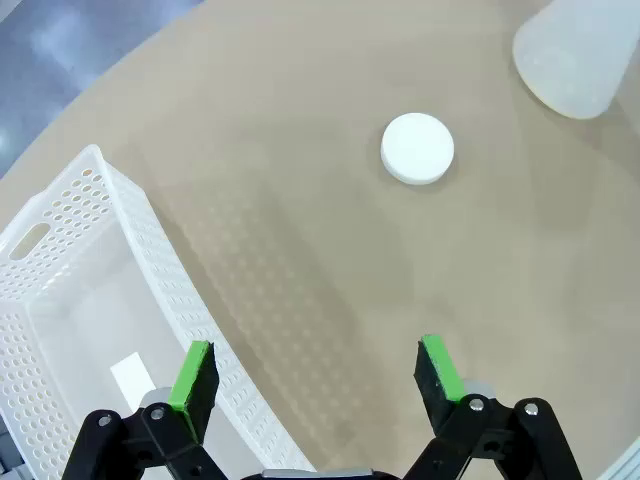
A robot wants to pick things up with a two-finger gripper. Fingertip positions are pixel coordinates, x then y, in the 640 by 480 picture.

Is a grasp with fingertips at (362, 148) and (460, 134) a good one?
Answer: Yes

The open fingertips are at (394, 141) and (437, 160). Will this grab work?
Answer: No

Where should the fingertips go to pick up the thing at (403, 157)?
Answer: [[371, 132], [461, 170]]

